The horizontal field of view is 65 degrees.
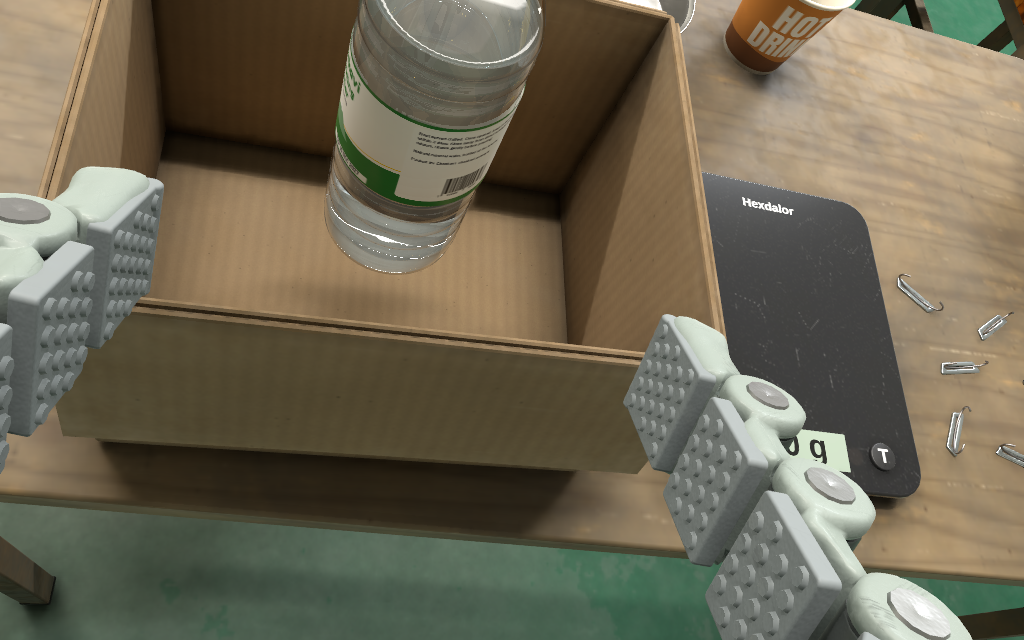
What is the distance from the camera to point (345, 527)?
1.368 ft

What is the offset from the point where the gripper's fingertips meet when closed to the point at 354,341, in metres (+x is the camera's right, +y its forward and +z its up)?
(-0.037, 0.132, -0.007)

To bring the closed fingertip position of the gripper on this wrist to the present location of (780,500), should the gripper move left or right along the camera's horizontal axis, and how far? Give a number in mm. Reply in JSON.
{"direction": "right", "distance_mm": 56}

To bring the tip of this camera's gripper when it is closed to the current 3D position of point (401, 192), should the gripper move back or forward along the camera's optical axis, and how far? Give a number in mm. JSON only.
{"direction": "forward", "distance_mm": 165}

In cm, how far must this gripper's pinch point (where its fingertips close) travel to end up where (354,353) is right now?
14.2

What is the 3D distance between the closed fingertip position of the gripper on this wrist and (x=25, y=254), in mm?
63

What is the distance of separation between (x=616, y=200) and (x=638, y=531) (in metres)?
0.18

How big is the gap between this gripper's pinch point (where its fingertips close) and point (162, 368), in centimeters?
17.0

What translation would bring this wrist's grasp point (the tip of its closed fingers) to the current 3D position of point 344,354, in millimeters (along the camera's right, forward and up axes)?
(-41, 137, -12)

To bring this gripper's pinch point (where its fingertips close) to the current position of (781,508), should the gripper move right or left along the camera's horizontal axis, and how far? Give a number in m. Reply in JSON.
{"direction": "right", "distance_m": 0.055}

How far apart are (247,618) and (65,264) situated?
42.09 inches

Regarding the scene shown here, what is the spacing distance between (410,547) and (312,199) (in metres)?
0.79

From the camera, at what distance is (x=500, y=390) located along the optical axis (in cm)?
31.2

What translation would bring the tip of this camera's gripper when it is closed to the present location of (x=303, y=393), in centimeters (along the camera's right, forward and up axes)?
(-6.0, 15.3, -2.7)

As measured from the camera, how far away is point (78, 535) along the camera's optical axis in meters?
1.04

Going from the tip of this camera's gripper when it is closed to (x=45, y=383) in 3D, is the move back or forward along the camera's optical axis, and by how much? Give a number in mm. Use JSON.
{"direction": "back", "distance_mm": 41}

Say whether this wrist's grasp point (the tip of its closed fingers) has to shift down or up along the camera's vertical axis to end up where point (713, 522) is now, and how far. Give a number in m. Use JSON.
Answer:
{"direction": "down", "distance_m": 0.031}

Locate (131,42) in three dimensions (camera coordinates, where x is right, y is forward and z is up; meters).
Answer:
(-0.165, 0.349, 0.120)

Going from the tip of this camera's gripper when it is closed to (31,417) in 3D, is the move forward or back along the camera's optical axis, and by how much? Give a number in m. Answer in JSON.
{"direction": "back", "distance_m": 0.041}

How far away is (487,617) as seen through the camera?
3.772ft
